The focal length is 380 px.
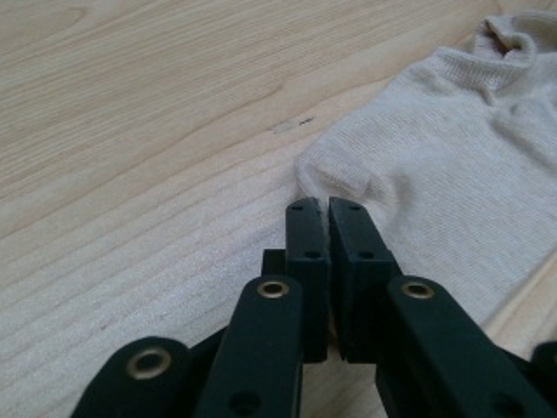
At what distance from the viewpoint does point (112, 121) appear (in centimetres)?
13.8

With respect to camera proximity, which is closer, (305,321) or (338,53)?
(305,321)

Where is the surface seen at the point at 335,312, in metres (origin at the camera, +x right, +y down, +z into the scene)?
(0.013, 0.024, 0.085)

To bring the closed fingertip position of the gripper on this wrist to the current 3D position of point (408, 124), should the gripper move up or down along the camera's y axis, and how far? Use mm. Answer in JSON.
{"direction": "up", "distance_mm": 35}

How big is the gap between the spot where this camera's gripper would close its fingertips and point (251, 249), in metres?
0.021

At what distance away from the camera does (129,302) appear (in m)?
0.104

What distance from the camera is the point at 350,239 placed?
8.1cm

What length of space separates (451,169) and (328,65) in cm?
7.4

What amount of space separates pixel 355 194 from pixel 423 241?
2.3cm

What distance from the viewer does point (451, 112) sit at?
0.438ft

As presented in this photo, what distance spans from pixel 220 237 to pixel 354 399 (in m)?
0.058

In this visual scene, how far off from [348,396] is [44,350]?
78 mm

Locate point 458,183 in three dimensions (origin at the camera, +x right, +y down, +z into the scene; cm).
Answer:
(5.3, -0.7, 11.0)

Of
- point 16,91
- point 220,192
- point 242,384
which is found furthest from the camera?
point 16,91

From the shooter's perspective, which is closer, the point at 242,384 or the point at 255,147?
the point at 242,384

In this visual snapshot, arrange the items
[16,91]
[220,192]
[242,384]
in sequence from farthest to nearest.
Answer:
[16,91]
[220,192]
[242,384]

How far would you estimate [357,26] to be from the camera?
0.175m

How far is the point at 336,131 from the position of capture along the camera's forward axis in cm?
12.5

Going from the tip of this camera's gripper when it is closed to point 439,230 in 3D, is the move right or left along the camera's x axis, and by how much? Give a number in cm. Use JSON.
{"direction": "right", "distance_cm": 3.0}

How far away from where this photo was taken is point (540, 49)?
163 millimetres

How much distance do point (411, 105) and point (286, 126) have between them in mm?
46

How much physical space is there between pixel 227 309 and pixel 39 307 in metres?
0.051

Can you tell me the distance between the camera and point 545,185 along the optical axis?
11.2cm

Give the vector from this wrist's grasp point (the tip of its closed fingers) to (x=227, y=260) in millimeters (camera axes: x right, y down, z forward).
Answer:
(-27, 9, -1)

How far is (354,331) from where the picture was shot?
7.7 centimetres

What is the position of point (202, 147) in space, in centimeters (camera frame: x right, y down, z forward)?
(-2.7, -2.2, 13.4)

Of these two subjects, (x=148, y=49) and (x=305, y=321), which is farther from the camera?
(x=148, y=49)
